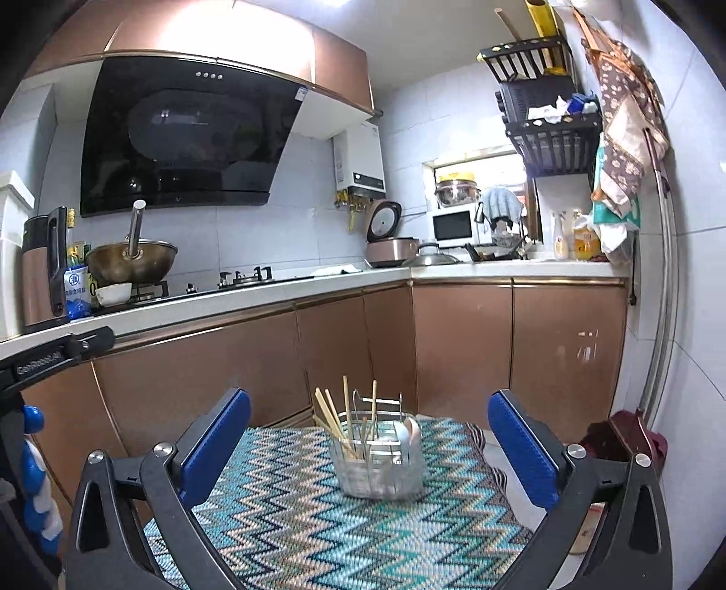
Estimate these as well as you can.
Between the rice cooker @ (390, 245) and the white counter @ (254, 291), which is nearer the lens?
white counter
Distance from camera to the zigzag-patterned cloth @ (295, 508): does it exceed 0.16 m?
Yes
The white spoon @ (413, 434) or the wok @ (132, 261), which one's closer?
white spoon
